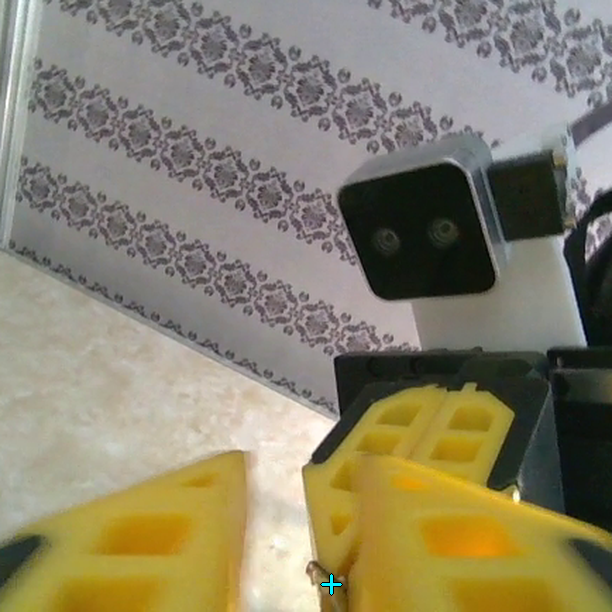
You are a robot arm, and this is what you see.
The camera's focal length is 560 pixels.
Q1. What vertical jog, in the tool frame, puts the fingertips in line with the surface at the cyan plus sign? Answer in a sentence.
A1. Measured in the wrist cam image, the surface at the cyan plus sign's vertical distance from the end effector's aim line is 0.026 m down.

